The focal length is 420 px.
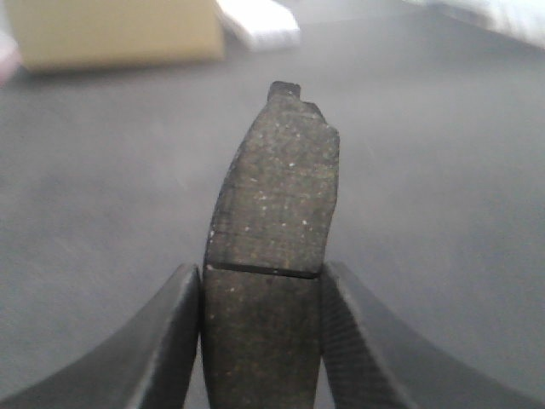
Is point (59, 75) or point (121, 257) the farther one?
point (59, 75)

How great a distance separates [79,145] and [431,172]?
51.0 centimetres

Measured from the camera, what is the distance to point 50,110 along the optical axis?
2.466ft

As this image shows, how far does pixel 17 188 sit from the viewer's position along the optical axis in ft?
1.806

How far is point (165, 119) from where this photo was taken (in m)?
0.711

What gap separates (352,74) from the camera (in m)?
0.866

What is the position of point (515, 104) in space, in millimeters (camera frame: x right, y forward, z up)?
(433, 721, 139)

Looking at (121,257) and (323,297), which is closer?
(323,297)

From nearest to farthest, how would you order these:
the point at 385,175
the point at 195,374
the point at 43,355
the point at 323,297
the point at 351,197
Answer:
1. the point at 323,297
2. the point at 195,374
3. the point at 43,355
4. the point at 351,197
5. the point at 385,175

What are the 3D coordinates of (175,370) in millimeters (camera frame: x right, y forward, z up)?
(-19, 92, -40)

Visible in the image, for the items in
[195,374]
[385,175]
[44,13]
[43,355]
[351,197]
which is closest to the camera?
[195,374]

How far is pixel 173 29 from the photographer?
938 mm

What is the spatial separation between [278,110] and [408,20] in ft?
4.098

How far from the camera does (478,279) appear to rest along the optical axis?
1.325 feet

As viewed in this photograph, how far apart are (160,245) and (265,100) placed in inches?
15.68

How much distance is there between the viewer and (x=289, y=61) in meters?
0.947

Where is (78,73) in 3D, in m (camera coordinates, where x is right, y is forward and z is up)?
(-0.393, 0.906, 0.241)

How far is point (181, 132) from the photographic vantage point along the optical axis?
0.670 meters

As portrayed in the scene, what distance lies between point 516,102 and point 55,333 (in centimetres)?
76.1

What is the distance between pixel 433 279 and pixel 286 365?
32.5 centimetres

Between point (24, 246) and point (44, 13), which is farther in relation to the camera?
point (44, 13)

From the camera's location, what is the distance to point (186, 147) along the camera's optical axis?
62.9 cm

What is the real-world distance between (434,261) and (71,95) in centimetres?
70.7
